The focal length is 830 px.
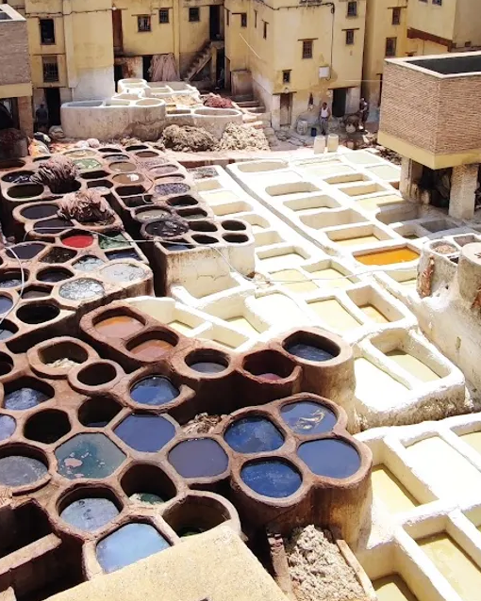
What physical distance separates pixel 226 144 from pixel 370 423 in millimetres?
16812

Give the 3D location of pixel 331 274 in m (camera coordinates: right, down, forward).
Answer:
(2.55, -0.78, 23.82)

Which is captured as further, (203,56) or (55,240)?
(203,56)

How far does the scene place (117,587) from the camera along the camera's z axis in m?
5.54

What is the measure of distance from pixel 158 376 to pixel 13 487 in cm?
400

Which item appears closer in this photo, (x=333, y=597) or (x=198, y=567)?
(x=198, y=567)

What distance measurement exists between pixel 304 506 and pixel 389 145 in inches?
598

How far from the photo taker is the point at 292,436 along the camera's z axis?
616 inches

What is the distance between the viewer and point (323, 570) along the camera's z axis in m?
14.1

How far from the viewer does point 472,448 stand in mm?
18292

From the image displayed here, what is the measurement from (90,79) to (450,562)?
23728 mm

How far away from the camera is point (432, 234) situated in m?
25.8

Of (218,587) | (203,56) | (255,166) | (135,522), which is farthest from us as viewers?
(203,56)

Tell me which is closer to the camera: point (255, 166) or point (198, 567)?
point (198, 567)

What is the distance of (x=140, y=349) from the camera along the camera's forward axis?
59.4ft

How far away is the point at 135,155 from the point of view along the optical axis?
2878cm

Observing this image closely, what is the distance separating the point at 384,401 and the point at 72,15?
20980mm

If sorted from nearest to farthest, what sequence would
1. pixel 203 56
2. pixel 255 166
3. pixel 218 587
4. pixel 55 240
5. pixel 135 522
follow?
pixel 218 587, pixel 135 522, pixel 55 240, pixel 255 166, pixel 203 56

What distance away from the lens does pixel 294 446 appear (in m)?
15.4

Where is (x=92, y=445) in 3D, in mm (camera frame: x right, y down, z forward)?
(-2680, 2569, 15338)

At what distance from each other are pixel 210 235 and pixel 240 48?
58.2ft

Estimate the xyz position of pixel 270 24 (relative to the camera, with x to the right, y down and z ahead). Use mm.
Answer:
(1318, -11715, 34170)

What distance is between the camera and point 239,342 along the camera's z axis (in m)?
20.0
